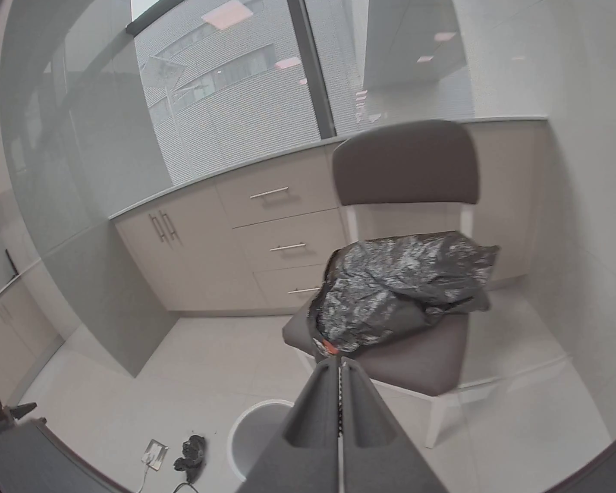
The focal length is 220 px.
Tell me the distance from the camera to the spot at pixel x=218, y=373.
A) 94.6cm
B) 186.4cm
A) 94.6cm
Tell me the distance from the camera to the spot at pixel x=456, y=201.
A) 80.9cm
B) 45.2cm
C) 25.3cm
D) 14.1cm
B) 45.2cm
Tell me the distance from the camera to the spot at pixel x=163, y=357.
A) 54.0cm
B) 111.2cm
B) 111.2cm
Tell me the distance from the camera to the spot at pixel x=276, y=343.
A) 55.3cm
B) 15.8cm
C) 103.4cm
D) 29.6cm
C) 103.4cm
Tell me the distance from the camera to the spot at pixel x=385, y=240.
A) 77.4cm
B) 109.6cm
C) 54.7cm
C) 54.7cm
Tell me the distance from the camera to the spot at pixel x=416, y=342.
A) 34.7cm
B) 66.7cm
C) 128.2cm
A) 34.7cm
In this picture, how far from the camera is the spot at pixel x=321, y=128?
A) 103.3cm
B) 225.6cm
A) 103.3cm
